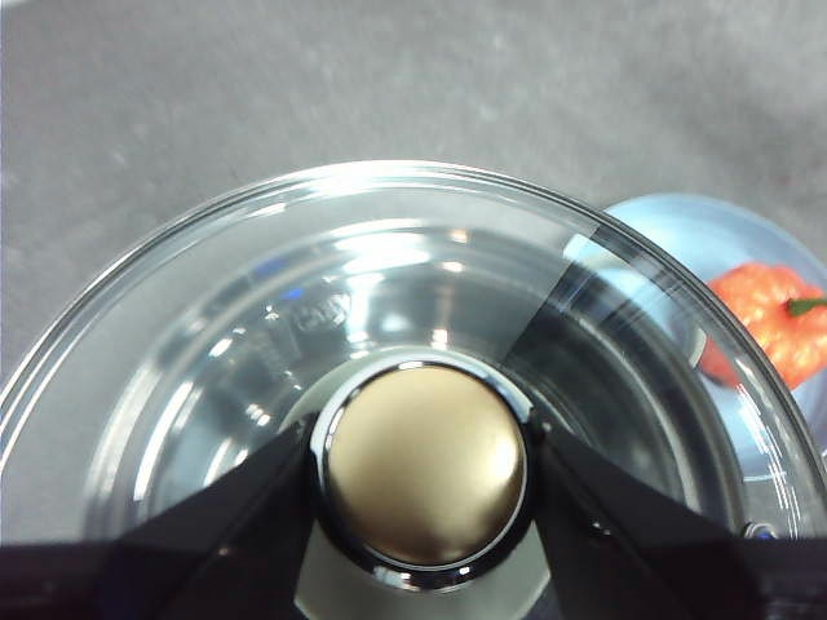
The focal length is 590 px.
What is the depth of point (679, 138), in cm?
49.6
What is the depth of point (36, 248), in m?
0.42
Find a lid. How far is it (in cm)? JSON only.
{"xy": [282, 302], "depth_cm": 19.7}
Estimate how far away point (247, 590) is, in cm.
8.5
